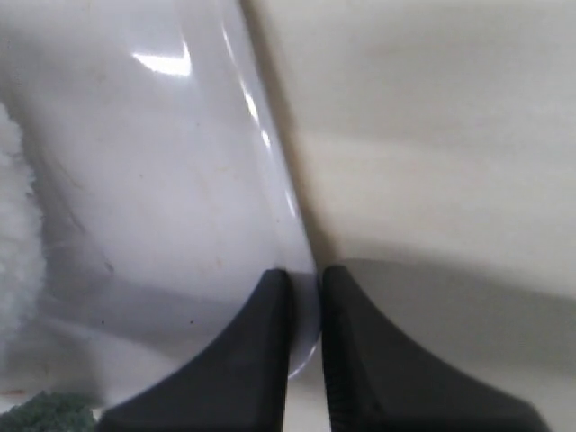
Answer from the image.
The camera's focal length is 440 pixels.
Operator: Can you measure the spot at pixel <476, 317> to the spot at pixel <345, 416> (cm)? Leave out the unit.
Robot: 5.7
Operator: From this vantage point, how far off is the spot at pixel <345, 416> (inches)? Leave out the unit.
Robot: 3.3
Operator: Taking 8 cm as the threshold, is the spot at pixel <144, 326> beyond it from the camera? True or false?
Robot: true
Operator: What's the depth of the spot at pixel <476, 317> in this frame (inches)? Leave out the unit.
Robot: 4.8
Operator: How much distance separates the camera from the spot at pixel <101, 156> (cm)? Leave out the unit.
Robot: 13.2
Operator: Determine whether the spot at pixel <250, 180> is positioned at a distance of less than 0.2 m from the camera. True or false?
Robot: true
